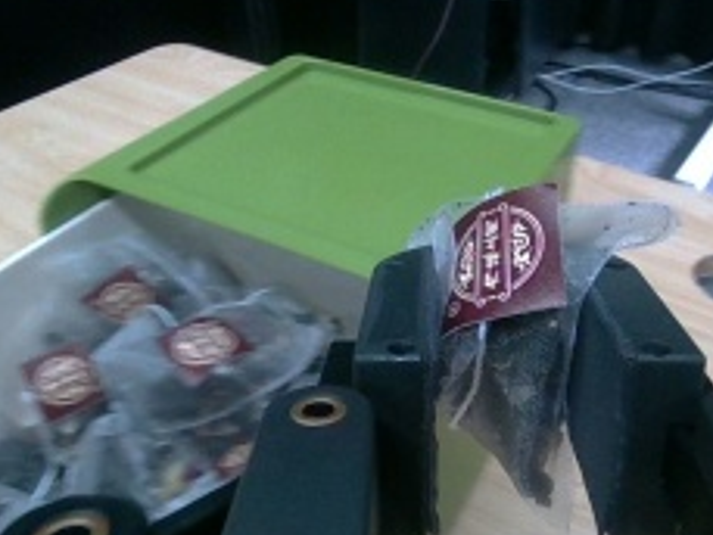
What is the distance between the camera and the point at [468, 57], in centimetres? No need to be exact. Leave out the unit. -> 159
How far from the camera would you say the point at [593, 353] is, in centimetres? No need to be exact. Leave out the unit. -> 8
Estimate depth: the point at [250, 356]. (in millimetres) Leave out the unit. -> 183
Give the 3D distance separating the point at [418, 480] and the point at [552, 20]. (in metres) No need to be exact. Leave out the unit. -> 1.90
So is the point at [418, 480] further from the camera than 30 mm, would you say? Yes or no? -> yes
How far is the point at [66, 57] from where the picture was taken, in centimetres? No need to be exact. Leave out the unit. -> 124
